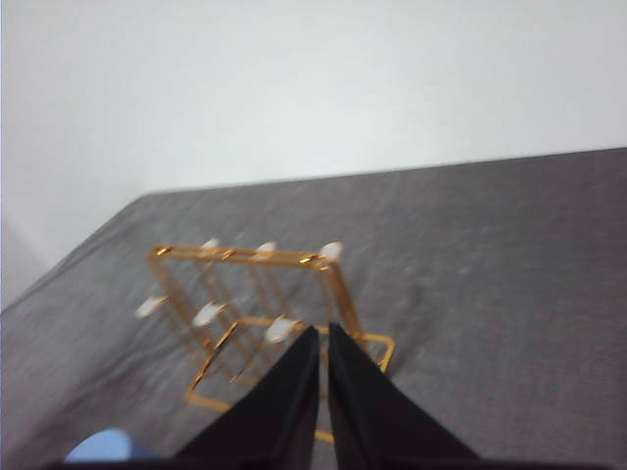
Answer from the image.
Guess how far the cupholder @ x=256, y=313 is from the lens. Approx. 609 millimeters.
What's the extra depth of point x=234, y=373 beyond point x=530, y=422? Approx. 150 millimeters.
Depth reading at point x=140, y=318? Approx. 682 millimeters.
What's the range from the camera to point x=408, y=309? Approx. 530 millimeters.
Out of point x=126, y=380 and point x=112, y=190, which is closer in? Point x=126, y=380.
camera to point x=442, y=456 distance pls Approx. 66 millimeters.
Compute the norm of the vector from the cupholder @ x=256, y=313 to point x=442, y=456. Approx. 559 millimeters.
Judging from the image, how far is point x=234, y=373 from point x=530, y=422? Approx. 322 millimeters.
